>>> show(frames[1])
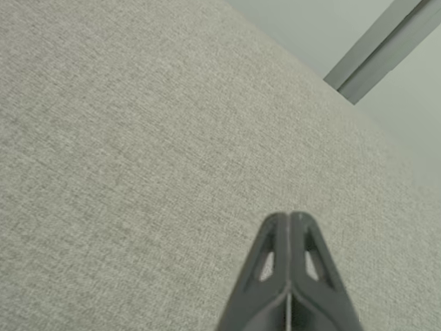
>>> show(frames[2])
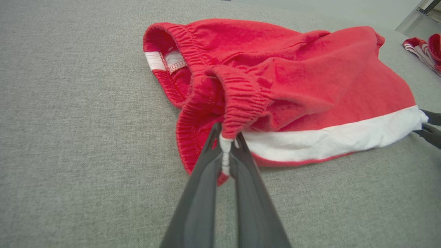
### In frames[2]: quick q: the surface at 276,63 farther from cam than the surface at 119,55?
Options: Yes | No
No

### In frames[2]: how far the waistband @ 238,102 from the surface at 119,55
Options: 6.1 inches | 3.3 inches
6.1 inches

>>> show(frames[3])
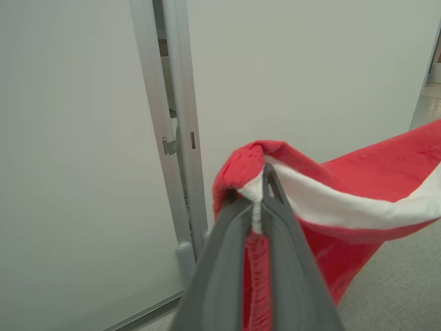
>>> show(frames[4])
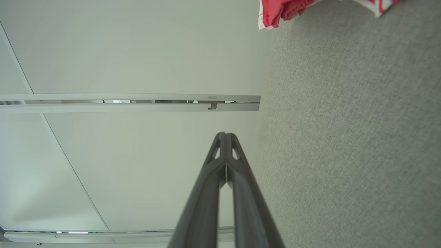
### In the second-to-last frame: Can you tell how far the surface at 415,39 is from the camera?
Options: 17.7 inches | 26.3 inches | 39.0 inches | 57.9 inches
26.3 inches

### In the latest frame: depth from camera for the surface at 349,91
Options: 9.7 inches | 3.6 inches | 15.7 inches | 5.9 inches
5.9 inches

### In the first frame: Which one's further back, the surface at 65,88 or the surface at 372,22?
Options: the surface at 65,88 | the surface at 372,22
the surface at 372,22

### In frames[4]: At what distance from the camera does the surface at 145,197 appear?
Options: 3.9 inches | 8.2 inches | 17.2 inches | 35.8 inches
35.8 inches

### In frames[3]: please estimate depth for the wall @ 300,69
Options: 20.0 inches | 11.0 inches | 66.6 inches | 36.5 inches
20.0 inches

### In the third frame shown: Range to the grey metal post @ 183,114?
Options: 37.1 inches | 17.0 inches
17.0 inches

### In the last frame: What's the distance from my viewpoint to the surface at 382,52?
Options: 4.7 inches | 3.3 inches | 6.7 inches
4.7 inches

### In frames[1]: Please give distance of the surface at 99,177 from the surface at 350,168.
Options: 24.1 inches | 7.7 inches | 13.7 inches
7.7 inches

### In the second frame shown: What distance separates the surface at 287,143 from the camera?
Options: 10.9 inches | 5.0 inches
5.0 inches

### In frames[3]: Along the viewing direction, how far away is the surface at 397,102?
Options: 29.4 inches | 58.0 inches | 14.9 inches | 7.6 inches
29.4 inches

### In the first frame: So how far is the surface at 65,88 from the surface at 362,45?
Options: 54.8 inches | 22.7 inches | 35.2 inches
22.7 inches

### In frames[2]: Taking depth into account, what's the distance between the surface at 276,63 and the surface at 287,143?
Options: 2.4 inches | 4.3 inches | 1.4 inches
2.4 inches

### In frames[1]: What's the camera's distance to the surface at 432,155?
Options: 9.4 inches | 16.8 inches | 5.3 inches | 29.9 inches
29.9 inches

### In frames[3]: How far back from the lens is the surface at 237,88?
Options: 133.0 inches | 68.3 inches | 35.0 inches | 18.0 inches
18.0 inches

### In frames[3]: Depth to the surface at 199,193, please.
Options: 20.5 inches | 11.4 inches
20.5 inches

